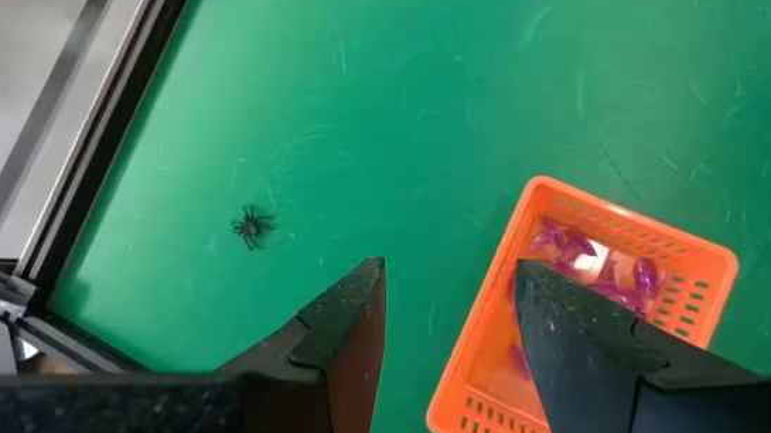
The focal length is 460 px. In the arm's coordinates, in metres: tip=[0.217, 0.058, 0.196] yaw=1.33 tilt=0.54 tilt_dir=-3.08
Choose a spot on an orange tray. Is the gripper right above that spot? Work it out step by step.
Orange tray: at (485, 413)
Going straight down, the gripper lands at: (478, 274)
Error right in the picture ≈ 0.003 m
Error up in the picture ≈ -0.085 m
Picture right, in the arm's axes = (cos(yaw), sin(yaw)) = (cos(1.33), sin(1.33)) = (0.238, 0.971)
Picture up, in the arm's axes = (-sin(yaw), cos(yaw)) = (-0.971, 0.238)
Move = error right * picture right + error up * picture up = 0.003 * (0.238, 0.971) + (-0.085) * (-0.971, 0.238) = (0.083, -0.017) m
Target = tip + move = (0.217, 0.058) + (0.083, -0.017) = (0.300, 0.041) m
Distance to move = sqrt(0.083^2 + (-0.017)^2) = 0.085 m
Lined up (within 0.02 m)? 0.085 >= 0.02, so no
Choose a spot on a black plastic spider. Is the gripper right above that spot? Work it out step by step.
Black plastic spider: at (256, 224)
Going straight down, the gripper lands at: (478, 274)
Error right in the picture ≈ -0.163 m
Error up in the picture ≈ 0.036 m
Picture right, in the arm's axes = (cos(yaw), sin(yaw)) = (cos(1.33), sin(1.33)) = (0.238, 0.971)
Picture up, in the arm's axes = (-sin(yaw), cos(yaw)) = (-0.971, 0.238)
Move = error right * picture right + error up * picture up = -0.163 * (0.238, 0.971) + 0.036 * (-0.971, 0.238) = (-0.074, -0.150) m
Target = tip + move = (0.217, 0.058) + (-0.074, -0.150) = (0.143, -0.092) m
Distance to move = sqrt((-0.074)^2 + (-0.150)^2) = 0.167 m
Lined up (within 0.02 m)? 0.167 >= 0.02, so no
